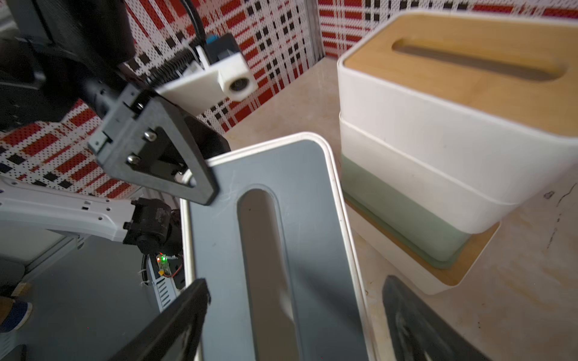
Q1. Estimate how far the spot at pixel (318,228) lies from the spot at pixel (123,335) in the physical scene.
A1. 21.3 in

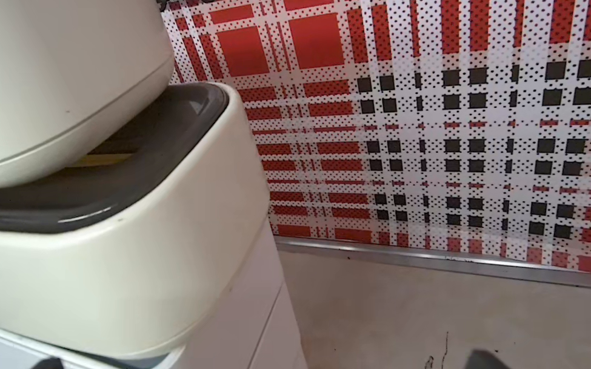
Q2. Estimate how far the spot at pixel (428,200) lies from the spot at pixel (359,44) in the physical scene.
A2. 10.5 in

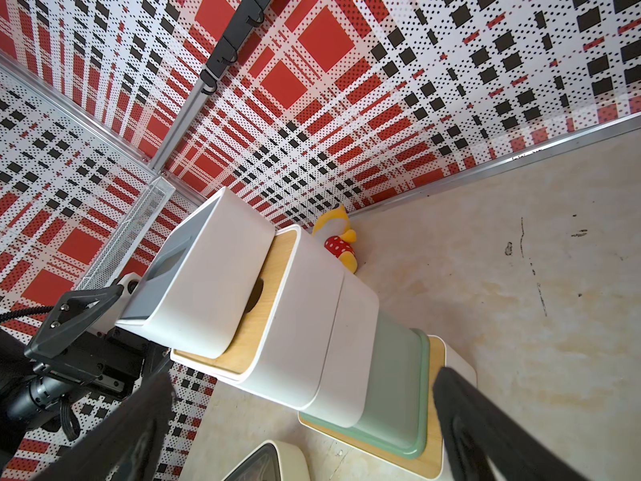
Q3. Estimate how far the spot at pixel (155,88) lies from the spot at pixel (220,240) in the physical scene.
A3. 22.3 in

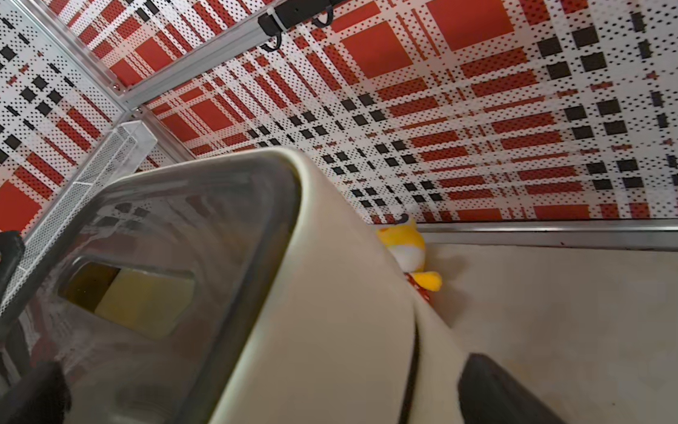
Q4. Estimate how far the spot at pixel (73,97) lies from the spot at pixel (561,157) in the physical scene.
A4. 32.0 in

